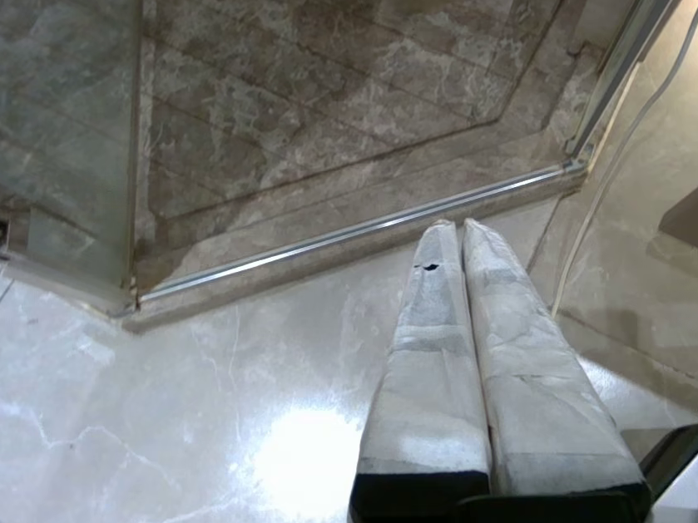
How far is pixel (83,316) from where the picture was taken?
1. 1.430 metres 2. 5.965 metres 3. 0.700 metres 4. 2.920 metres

3. 0.700 metres

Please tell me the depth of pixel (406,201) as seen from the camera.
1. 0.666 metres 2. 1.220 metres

1. 0.666 metres

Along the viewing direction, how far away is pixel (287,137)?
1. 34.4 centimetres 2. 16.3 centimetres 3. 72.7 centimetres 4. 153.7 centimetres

3. 72.7 centimetres

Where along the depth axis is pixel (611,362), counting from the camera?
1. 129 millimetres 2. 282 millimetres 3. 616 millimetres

3. 616 millimetres

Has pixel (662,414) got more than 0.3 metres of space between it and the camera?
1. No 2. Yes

2. Yes

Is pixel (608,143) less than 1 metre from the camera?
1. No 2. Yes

2. Yes

